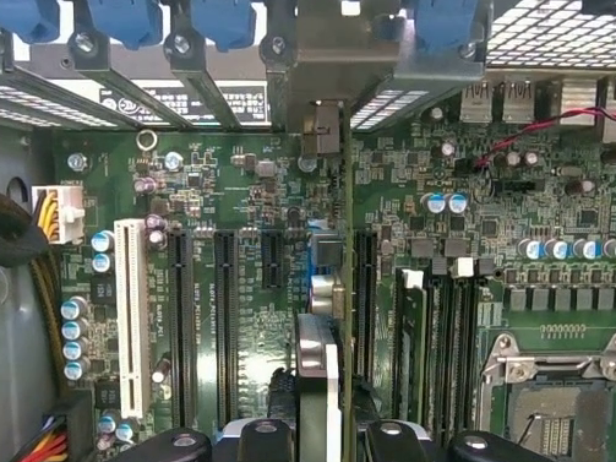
deeper of the point at (71, 204) and the point at (16, 60) = the point at (71, 204)
the point at (461, 248) depth value = 21.9 cm
the point at (278, 294) range from camera = 21.8 cm
range to the point at (132, 311) = 20.4 cm
lens-to-point at (185, 311) distance = 21.5 cm
